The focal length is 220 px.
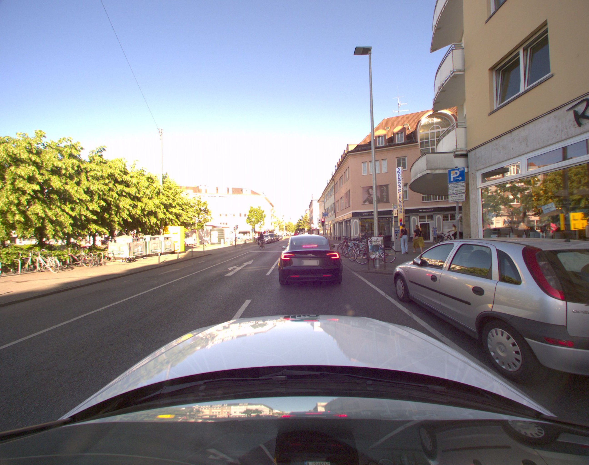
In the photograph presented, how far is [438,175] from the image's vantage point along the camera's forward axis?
9.20 metres

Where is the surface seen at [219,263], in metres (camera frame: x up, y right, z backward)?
(-1.75, -4.36, -12.14)

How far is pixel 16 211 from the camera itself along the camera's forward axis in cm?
966

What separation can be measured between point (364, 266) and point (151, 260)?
536 inches

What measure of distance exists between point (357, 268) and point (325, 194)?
1792 inches

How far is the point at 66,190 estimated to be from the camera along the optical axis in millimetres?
11252

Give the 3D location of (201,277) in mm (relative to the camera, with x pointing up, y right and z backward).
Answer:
(-1669, -3542, -8055)

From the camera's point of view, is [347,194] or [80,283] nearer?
[80,283]

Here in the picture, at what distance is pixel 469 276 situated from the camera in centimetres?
283

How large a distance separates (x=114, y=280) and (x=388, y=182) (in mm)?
25847

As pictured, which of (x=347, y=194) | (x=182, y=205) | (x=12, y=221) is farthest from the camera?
(x=347, y=194)

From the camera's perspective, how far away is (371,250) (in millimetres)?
8564

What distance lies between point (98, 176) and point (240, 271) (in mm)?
11625

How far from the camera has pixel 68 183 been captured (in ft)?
38.7

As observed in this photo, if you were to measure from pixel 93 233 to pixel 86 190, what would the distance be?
8.78 feet

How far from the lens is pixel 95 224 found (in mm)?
12987

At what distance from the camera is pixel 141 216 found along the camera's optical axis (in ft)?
54.1

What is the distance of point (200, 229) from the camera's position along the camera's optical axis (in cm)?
4090

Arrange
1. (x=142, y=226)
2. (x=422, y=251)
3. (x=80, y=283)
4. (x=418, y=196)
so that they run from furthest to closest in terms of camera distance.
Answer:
(x=418, y=196), (x=142, y=226), (x=80, y=283), (x=422, y=251)

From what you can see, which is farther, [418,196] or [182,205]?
[418,196]

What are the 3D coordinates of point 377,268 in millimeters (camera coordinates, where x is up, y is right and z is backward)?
(-1434, 3035, -8519)

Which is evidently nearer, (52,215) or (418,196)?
(52,215)

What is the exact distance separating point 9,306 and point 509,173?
52.4ft
